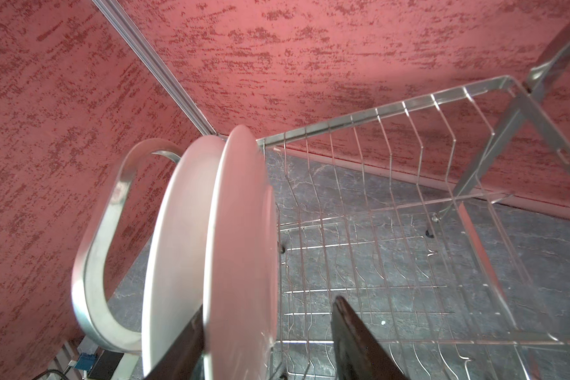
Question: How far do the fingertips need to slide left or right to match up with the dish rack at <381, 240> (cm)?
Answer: Right by 23.0cm

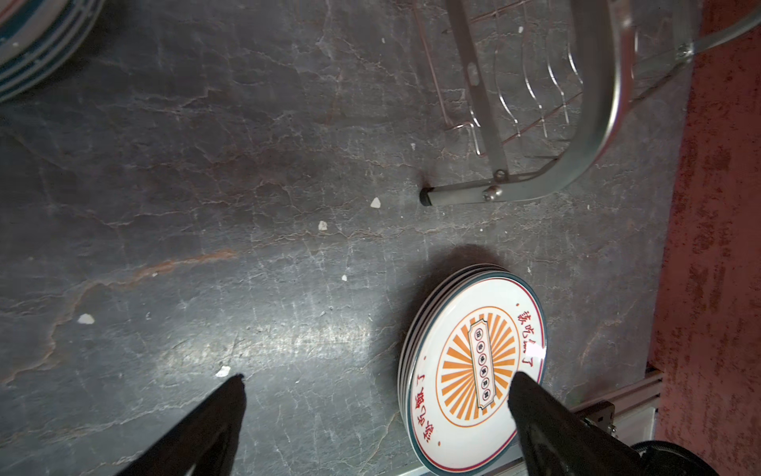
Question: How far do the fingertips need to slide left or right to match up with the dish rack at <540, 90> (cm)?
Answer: Right by 18.6cm

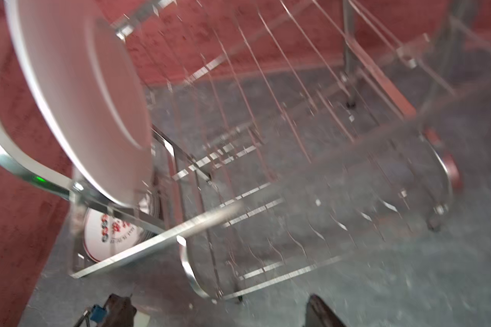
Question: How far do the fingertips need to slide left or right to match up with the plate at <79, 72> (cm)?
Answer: Left by 9.1cm

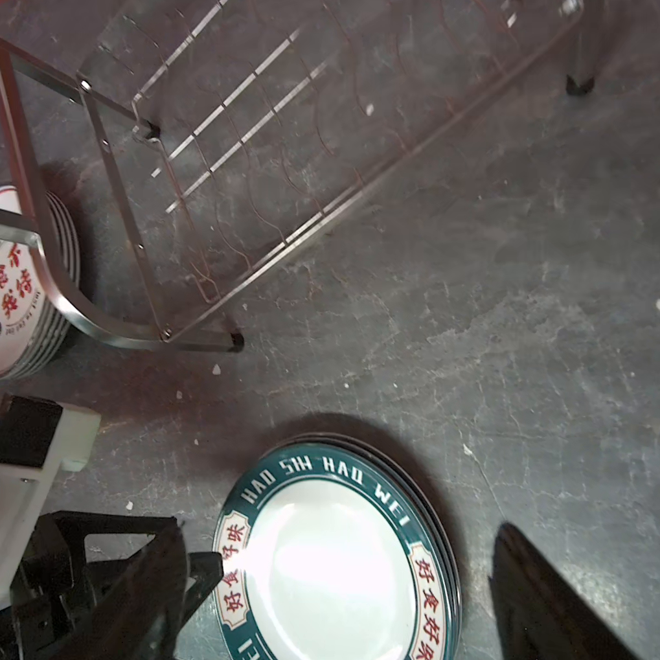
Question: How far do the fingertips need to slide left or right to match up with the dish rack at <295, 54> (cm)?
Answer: Left by 3.6cm

